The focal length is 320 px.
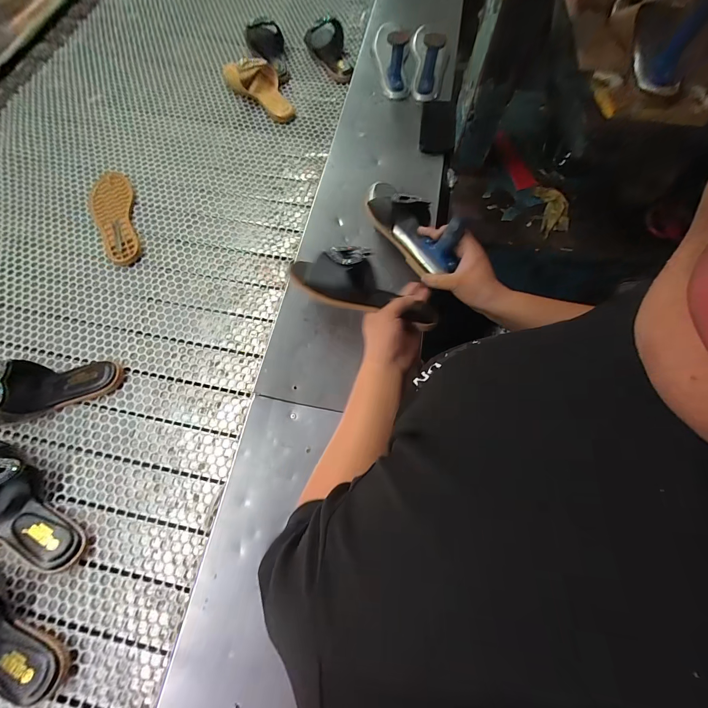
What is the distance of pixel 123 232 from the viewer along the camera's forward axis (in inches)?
24.17

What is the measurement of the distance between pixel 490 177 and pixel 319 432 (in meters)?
0.63

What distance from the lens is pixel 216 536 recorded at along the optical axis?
0.41 metres

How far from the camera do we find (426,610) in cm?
21.1

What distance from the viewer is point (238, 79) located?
0.73 metres

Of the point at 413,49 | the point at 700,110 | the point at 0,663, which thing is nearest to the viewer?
the point at 0,663

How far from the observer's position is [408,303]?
42.6cm

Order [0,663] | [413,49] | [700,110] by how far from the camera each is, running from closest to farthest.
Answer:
[0,663], [700,110], [413,49]

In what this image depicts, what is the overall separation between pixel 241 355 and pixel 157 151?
1.735ft

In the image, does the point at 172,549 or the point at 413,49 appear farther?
the point at 413,49

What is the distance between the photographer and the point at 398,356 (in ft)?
1.34

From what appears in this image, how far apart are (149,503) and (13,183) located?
73.5cm

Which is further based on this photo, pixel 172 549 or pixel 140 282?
pixel 140 282

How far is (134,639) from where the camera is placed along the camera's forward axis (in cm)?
40.0

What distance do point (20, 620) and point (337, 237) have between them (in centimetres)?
69.1

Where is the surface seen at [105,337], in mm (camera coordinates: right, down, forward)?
(-422, -28, 548)

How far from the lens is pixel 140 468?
1.545 ft

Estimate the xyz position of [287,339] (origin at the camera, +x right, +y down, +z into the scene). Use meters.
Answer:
(-0.104, -0.023, 0.502)

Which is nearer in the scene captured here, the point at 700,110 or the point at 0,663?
the point at 0,663

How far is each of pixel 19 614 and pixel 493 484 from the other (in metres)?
0.59

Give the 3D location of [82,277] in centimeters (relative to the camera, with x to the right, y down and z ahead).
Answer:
(-49.3, -13.9, 58.7)

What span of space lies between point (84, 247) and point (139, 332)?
0.736ft

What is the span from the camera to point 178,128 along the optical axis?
0.73 metres
